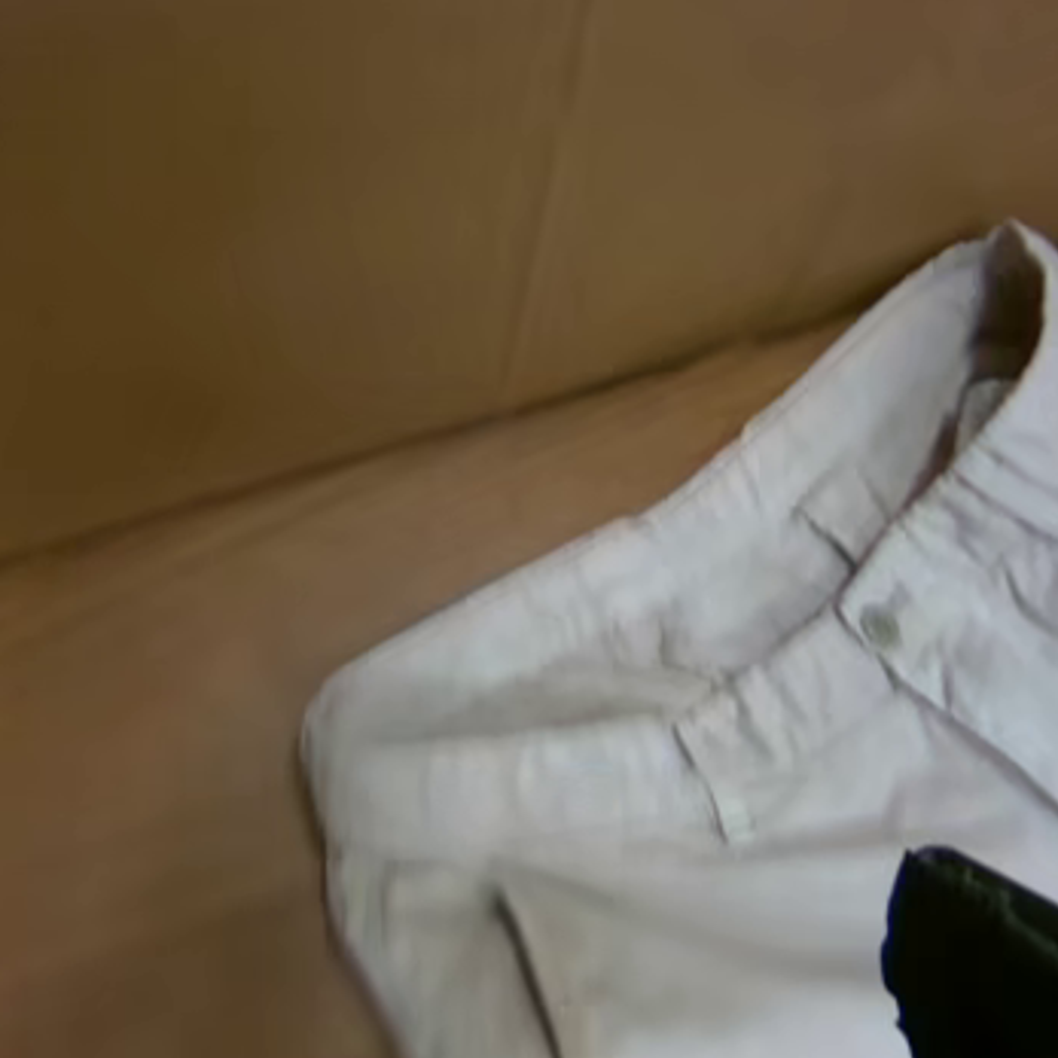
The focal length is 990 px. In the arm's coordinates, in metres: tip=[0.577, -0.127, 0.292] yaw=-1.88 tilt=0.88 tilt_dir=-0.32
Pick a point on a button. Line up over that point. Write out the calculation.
Button: pixel (876, 626)
Going straight down, the gripper lands at: (406, 956)
Error right in the image ≈ 0.198 m
Error up in the image ≈ 0.132 m
Image right, in the arm's axes = (cos(yaw), sin(yaw)) = (cos(-1.88), sin(-1.88)) = (-0.304, -0.953)
Image up, in the arm's axes = (-sin(yaw), cos(yaw)) = (0.953, -0.304)
Move = error right × image right + error up × image up = 0.198 × (-0.304, -0.953) + 0.132 × (0.953, -0.304) = (0.066, -0.229) m
New position = tip + move = (0.577, -0.127) + (0.066, -0.229) = (0.643, -0.356) m
Length of the move = √(0.066² + (-0.229)²) = 0.238 m
Lined up before the move (within 0.02 m)? 0.238 ≥ 0.02, so no
